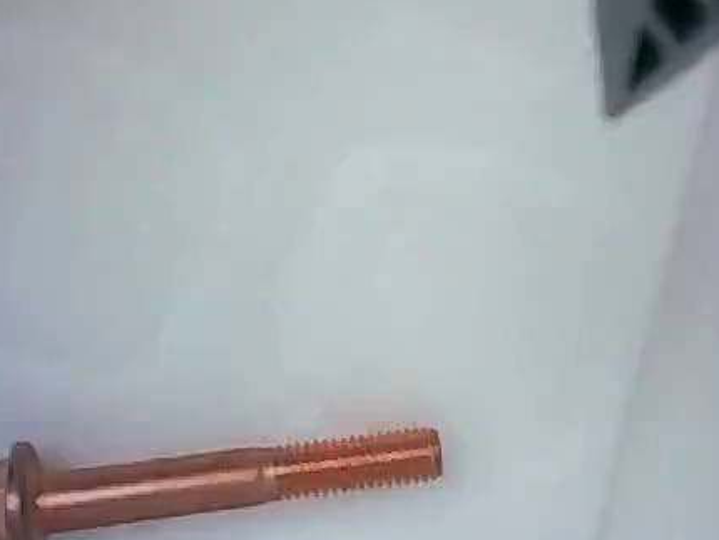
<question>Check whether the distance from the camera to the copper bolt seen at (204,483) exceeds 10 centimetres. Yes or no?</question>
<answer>Yes.</answer>
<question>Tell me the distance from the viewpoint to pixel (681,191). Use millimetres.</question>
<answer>About 270 millimetres from the camera.</answer>
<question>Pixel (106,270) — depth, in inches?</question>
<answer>That's 11 inches.</answer>
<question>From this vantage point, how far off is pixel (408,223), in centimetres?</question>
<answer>Approximately 27 centimetres.</answer>
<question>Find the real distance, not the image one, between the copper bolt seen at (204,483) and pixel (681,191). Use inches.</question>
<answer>Around 8 inches, point to point.</answer>
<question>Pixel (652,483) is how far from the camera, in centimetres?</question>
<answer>25 centimetres or so.</answer>
